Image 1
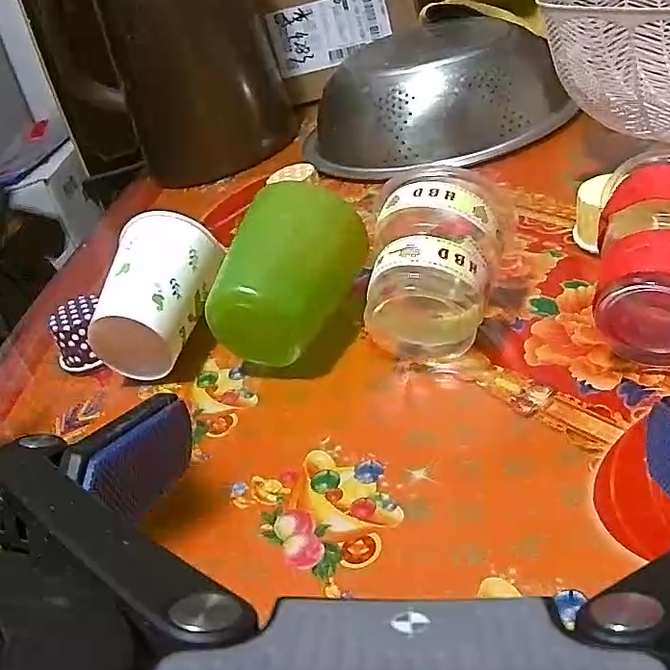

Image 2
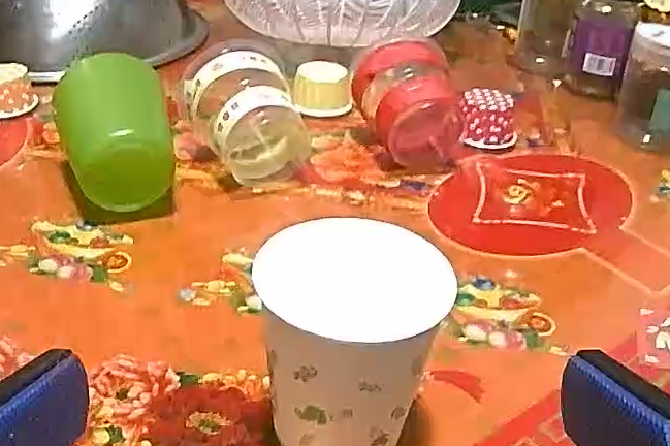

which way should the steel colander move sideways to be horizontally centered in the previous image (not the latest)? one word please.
left

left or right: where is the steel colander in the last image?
left

